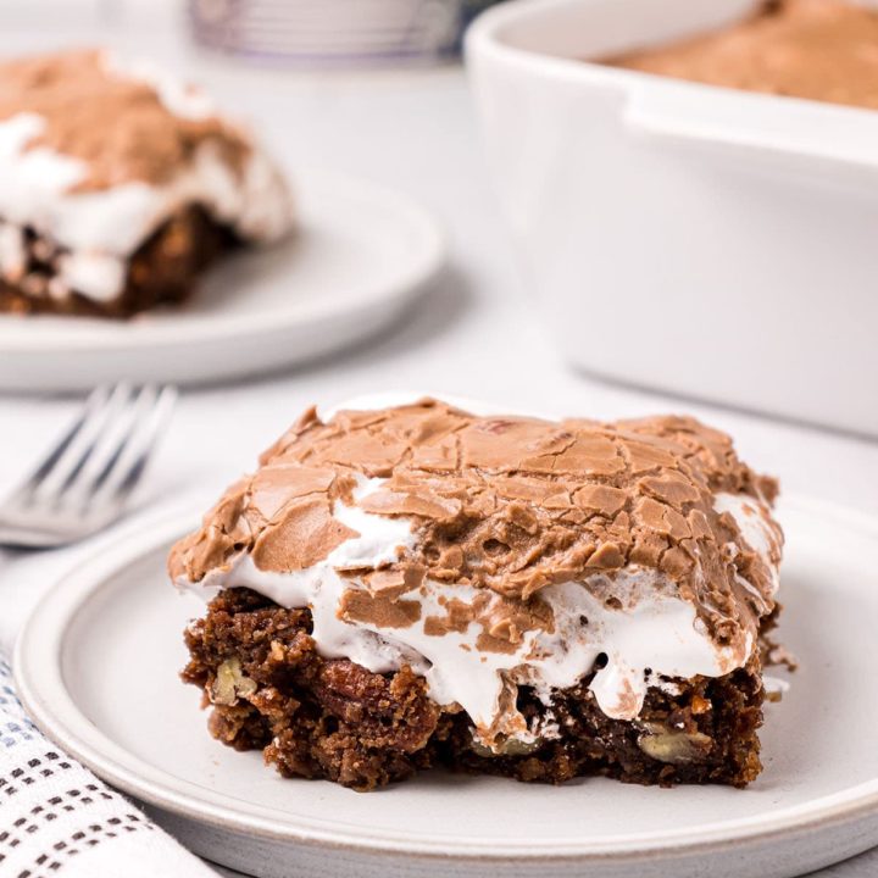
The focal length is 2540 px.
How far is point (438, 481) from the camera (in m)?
0.374
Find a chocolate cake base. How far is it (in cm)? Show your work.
Location: (426, 735)
Edge pixels: (187, 682), (757, 755)
Size in the image = √((757 − 187)² + (755 − 682)²) = 575 px
Physical size ≈ 8.3 cm
Depth = focal length × physical size / size in the image = 2540 × 8.3 / 575 = 36.7 cm
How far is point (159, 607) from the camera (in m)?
0.423
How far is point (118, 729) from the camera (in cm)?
38.0
